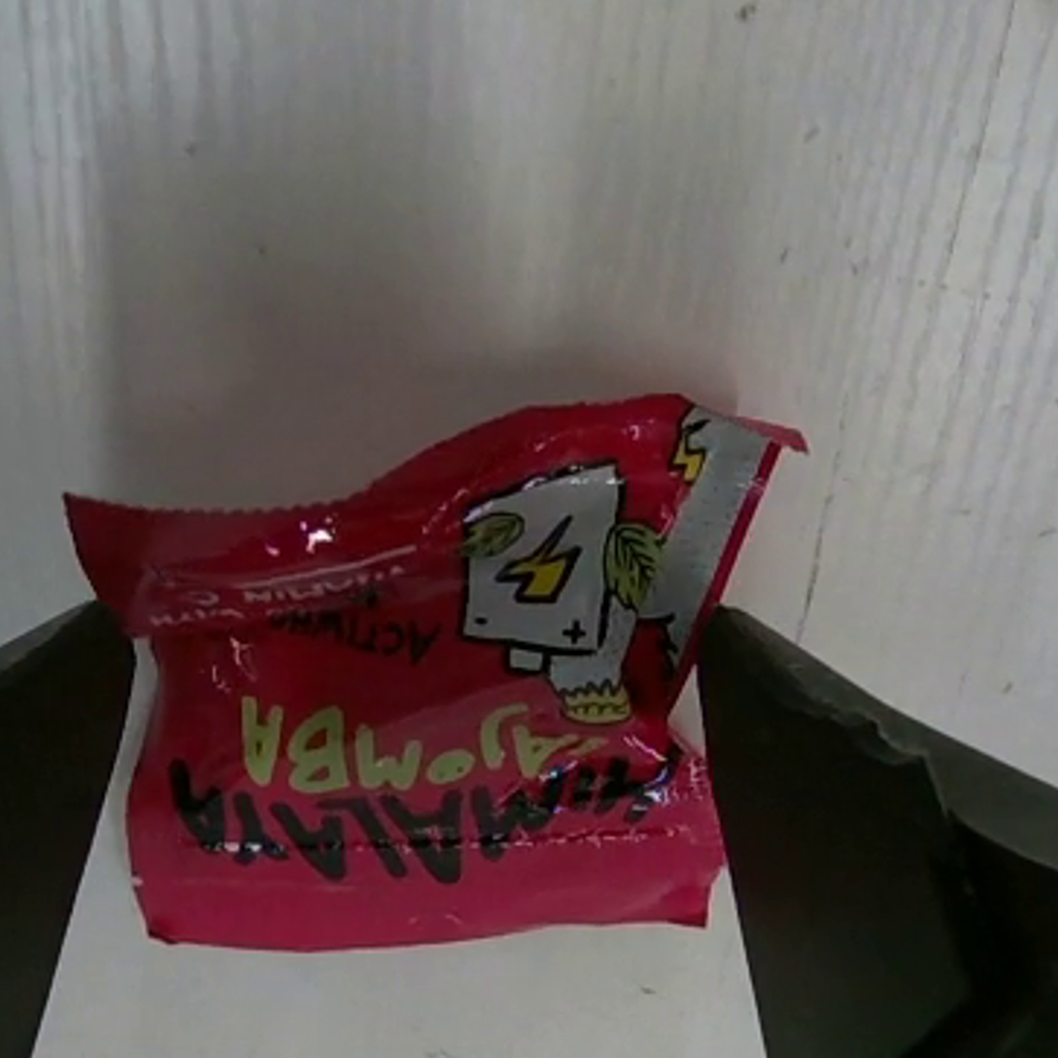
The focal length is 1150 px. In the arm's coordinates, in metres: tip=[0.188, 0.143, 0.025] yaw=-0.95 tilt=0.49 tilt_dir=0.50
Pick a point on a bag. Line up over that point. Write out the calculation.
Bag: at (421, 674)
Spot straight below the gripper: (410, 631)
Gap right in the image ≈ 0.001 m
Gap up in the image ≈ -0.003 m
Image right, in the arm's axes = (cos(yaw), sin(yaw)) = (cos(-0.95), sin(-0.95)) = (0.582, -0.813)
Image up, in the arm's axes = (-sin(yaw), cos(yaw)) = (0.813, 0.582)
Move = gap right · image right + gap up · image up = 0.001 · (0.582, -0.813) + (-0.003) · (0.813, 0.582) = (-0.002, -0.003) m
Goal = tip + move = (0.188, 0.143) + (-0.002, -0.003) = (0.186, 0.140) m
Length of the move = √((-0.002)² + (-0.003)²) = 0.004 m
Lined up already (within 0.02 m)? 0.004 < 0.02, so yes
